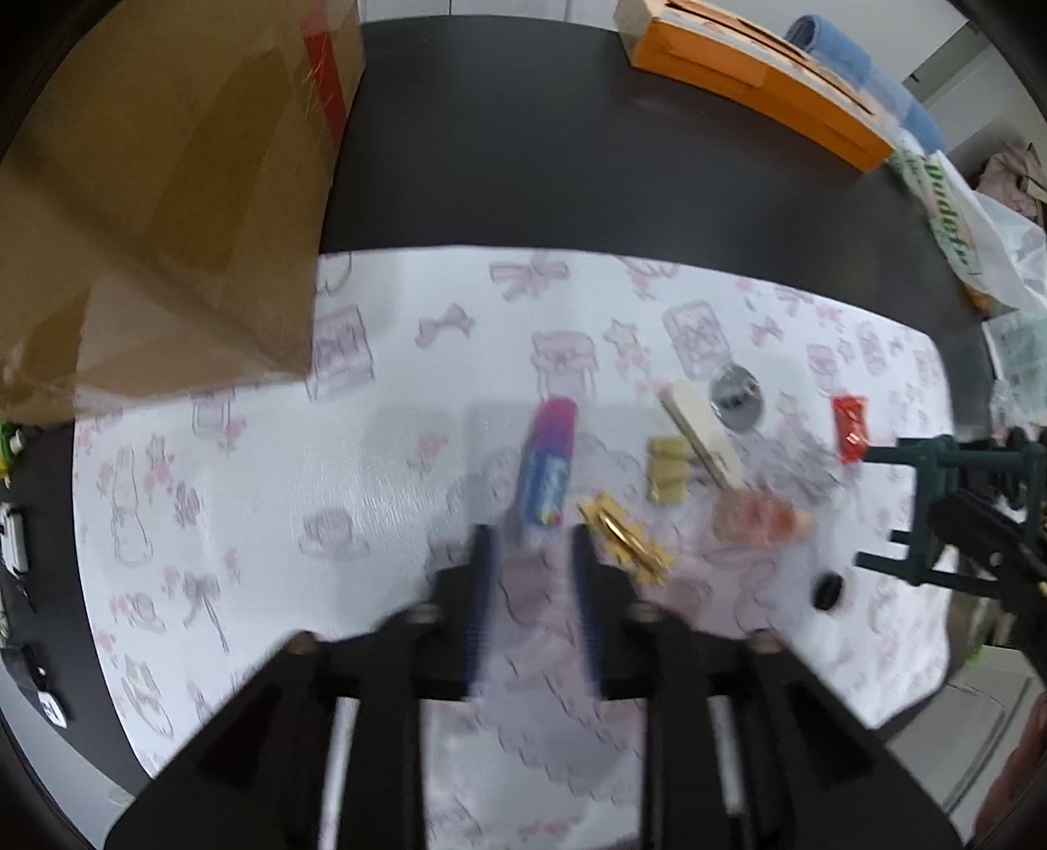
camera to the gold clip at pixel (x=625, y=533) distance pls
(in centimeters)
18.4 cm
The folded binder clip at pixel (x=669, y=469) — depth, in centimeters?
18.9 cm
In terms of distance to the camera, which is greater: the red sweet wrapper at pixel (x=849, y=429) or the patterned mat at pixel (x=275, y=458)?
the red sweet wrapper
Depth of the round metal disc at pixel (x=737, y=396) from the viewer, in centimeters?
20.1 cm
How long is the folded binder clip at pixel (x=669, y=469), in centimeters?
3.3 cm
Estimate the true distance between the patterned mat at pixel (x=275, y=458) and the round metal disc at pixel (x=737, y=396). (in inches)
9.6 in
